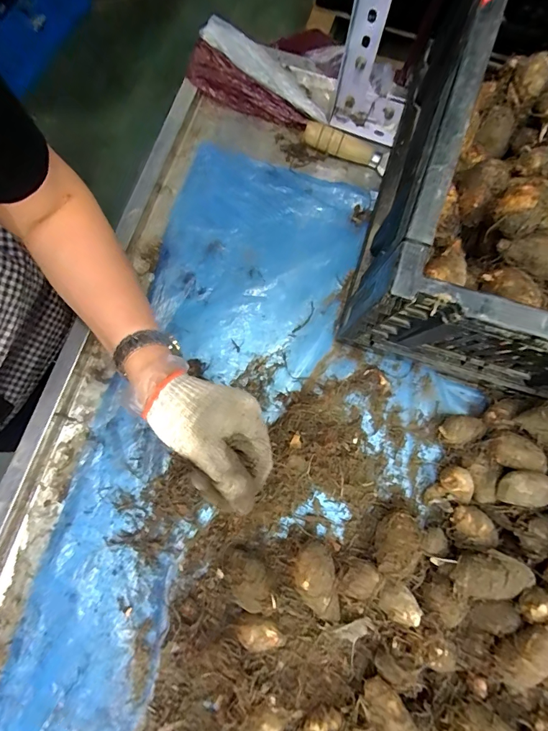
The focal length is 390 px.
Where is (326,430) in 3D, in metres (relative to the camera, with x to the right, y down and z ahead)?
(0.056, 0.070, 0.416)

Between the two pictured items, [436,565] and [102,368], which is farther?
[102,368]

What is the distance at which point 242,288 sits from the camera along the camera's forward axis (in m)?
0.45

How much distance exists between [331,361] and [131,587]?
1.023ft

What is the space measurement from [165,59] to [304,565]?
2098 millimetres

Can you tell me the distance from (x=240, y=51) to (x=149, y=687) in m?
0.70

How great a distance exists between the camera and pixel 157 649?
14.83 inches

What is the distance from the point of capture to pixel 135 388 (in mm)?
310

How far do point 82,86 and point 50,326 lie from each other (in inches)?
59.90

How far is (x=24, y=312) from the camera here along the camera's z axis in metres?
0.58

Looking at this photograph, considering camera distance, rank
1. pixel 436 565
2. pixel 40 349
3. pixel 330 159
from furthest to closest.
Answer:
pixel 40 349
pixel 330 159
pixel 436 565

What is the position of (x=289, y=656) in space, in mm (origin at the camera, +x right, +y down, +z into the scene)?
(15, 278, 372)

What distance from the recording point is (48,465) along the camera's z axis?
0.40 metres

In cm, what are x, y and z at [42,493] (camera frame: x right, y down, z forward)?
(-23.9, 13.2, 40.0)

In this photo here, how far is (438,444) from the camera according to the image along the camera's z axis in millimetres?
416

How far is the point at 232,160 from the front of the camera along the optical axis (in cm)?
48.4

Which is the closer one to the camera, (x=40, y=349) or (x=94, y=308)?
(x=94, y=308)

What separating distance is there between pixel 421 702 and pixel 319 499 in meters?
0.19

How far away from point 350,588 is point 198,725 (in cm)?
19.1

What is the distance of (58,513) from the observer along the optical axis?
15.70 inches

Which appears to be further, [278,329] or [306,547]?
[278,329]

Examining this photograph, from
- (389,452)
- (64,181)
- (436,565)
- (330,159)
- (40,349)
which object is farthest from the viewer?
(40,349)

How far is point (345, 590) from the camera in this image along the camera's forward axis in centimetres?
36.8
